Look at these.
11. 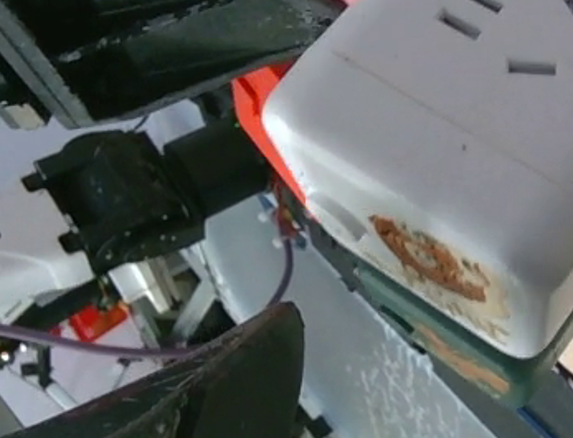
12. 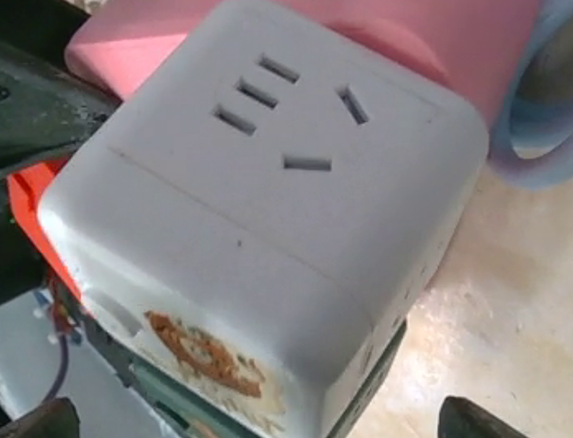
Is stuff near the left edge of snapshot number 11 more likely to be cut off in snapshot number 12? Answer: Yes.
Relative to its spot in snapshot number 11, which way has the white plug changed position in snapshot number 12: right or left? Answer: Left.
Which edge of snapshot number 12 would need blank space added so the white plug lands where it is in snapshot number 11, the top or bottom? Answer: Bottom.
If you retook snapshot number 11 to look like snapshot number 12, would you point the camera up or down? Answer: Up.
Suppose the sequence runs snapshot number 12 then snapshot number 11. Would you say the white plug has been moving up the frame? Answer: Yes.
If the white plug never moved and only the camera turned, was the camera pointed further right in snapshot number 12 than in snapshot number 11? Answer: Yes.
